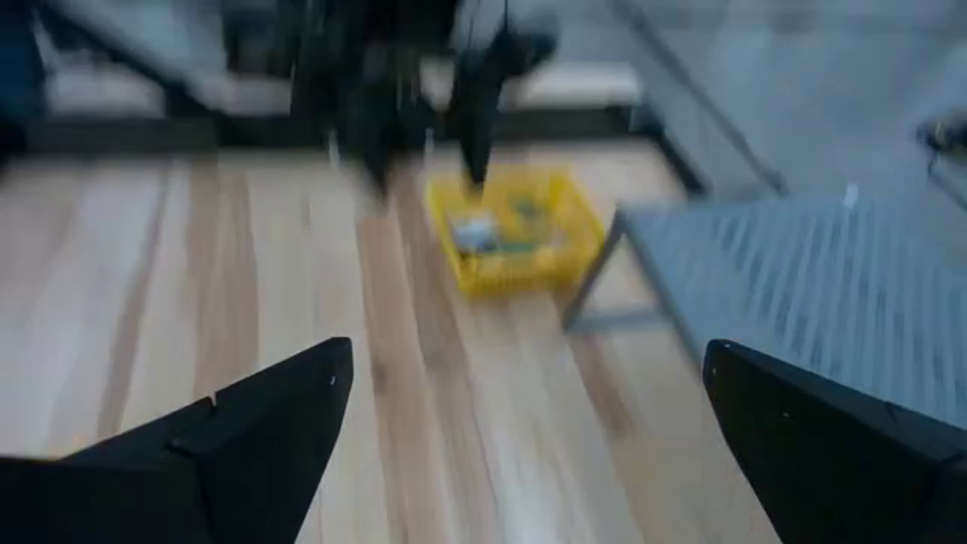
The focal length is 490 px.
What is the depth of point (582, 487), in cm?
36.6
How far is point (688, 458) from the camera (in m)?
0.393
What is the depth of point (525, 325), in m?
0.448
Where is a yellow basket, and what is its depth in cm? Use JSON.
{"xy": [491, 272], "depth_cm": 42.6}
